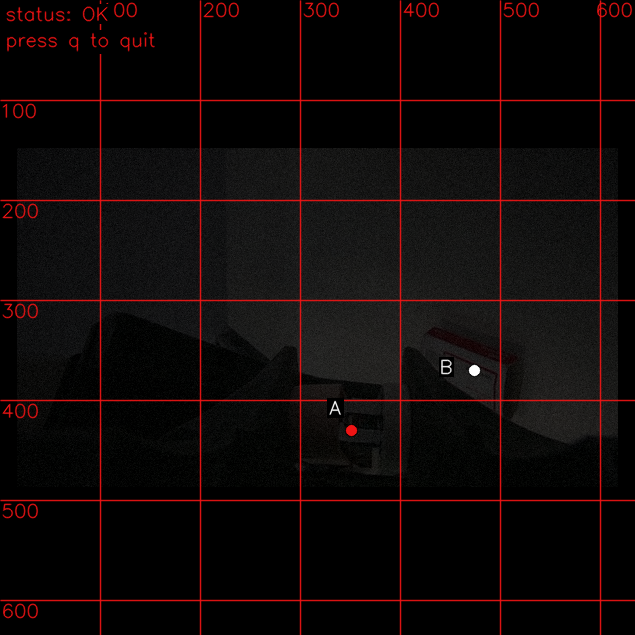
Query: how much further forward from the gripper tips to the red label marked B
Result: 3.9 centimetres.
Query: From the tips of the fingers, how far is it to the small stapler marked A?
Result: 3.7 centimetres.
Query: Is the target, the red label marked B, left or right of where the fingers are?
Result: Right.
